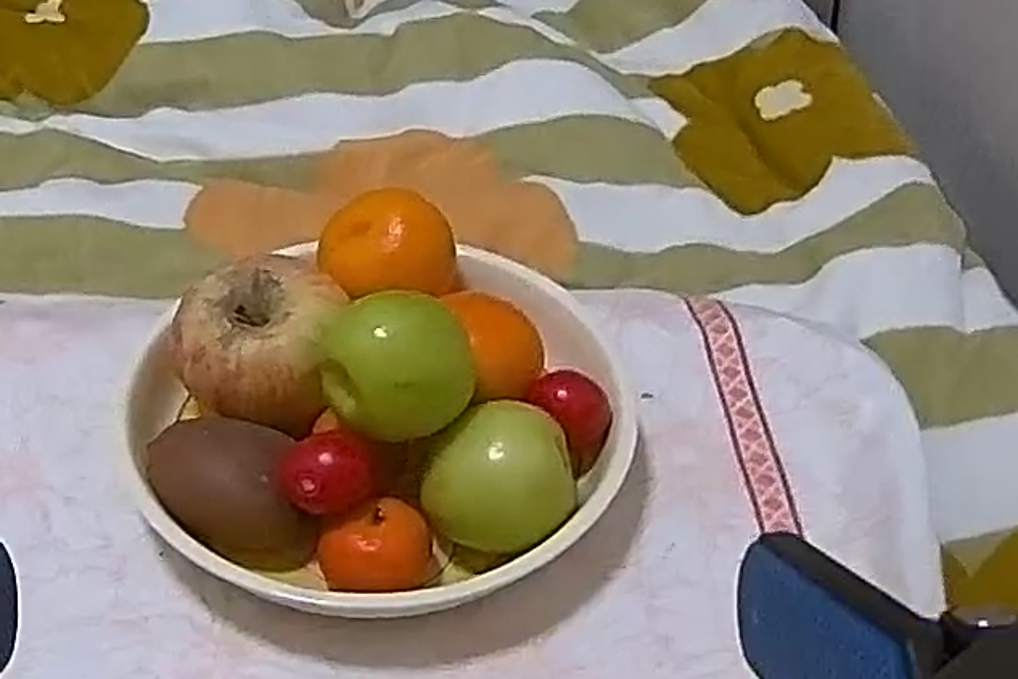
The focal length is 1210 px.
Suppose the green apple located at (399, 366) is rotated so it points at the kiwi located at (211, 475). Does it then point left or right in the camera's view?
Left
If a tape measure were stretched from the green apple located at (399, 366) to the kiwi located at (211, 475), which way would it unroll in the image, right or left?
Left
